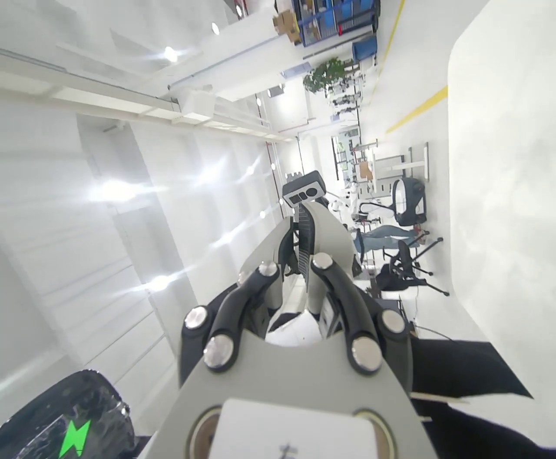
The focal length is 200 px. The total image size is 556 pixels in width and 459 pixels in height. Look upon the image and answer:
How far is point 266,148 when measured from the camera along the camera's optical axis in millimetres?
7452

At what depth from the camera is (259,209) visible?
664.6 centimetres

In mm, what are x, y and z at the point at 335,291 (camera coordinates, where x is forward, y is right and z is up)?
(77, 16, -31)

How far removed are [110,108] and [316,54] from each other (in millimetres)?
4269

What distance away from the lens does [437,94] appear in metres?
1.98

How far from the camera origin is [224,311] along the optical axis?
0.07 m

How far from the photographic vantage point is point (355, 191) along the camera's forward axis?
3.00m

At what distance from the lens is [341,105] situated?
6484 mm

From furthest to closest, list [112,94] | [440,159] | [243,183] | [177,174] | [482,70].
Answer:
[243,183], [177,174], [112,94], [440,159], [482,70]

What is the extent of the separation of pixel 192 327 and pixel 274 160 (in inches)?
309.69

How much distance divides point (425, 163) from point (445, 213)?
722 millimetres

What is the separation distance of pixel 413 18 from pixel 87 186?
5.33 meters

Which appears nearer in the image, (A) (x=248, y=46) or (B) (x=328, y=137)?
(A) (x=248, y=46)

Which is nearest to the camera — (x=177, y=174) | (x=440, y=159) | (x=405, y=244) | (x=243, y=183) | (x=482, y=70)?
(x=482, y=70)

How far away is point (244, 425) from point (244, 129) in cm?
682.0

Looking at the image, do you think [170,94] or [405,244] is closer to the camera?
[405,244]

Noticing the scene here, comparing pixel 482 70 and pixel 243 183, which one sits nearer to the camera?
pixel 482 70

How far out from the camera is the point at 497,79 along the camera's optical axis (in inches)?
11.56

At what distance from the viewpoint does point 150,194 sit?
13.066 feet

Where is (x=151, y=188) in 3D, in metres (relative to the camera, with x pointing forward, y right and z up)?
(4.008, -2.980, 0.537)

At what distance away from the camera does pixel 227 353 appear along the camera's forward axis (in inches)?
2.27

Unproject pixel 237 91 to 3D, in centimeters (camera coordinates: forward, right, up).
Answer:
(518.1, -154.2, 331.1)

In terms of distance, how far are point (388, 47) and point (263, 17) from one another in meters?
2.85
